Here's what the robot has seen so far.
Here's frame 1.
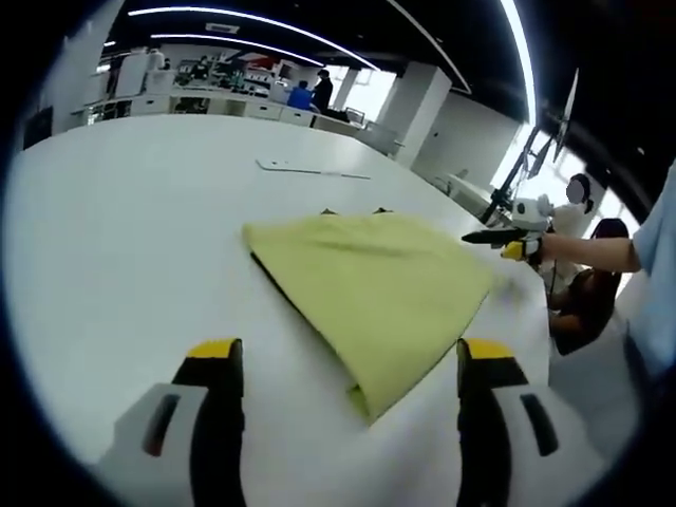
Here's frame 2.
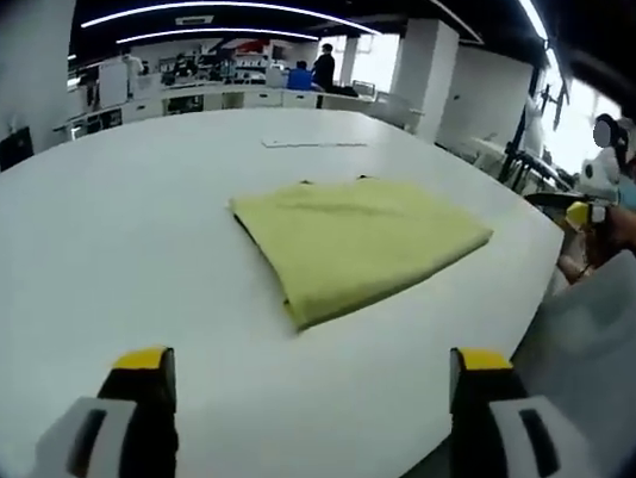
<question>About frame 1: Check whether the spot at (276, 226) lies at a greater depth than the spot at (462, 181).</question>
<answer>No</answer>
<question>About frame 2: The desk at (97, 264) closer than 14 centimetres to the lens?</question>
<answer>No</answer>
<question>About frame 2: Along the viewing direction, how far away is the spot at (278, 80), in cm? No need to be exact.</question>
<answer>The spot at (278, 80) sits about 245 centimetres away.</answer>
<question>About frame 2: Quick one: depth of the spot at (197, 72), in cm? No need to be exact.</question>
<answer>The camera is 427 centimetres from the spot at (197, 72).</answer>
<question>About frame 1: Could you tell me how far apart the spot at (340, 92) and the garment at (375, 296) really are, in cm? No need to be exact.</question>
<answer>It comes to 670 centimetres.</answer>
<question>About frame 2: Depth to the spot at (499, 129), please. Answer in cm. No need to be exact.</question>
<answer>The depth is 338 centimetres.</answer>
